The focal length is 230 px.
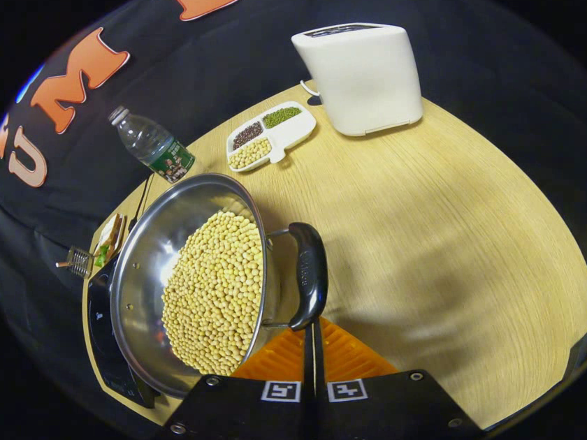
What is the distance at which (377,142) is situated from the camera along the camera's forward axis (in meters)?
0.240

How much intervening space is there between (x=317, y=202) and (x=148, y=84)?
574mm

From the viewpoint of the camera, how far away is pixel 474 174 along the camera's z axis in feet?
0.537

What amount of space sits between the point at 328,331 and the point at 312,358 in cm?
2.8

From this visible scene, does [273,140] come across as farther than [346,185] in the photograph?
Yes

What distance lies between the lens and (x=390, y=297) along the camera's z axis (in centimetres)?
15.0

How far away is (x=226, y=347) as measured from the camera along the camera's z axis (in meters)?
0.178

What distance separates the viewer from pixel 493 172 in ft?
0.503

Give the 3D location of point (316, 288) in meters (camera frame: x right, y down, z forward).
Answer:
(0.012, 0.040, 0.111)

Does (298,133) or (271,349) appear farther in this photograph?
(298,133)

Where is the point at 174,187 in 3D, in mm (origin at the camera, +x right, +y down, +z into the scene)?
(-158, -49, 262)

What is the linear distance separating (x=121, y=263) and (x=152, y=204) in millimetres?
113

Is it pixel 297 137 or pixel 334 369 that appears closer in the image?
pixel 334 369

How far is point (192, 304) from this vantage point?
0.228 m

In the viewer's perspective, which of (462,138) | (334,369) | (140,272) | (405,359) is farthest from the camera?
(140,272)

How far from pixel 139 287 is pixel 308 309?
28.7 cm

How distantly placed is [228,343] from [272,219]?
157 mm

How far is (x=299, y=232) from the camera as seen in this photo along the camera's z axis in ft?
0.435

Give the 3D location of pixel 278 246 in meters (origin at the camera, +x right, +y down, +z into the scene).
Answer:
(-0.015, 0.030, 0.222)

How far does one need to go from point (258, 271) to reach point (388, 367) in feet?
0.502

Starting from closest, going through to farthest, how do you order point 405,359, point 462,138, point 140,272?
1. point 405,359
2. point 462,138
3. point 140,272

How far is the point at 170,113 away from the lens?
0.481 meters

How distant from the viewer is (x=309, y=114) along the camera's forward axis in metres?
0.313
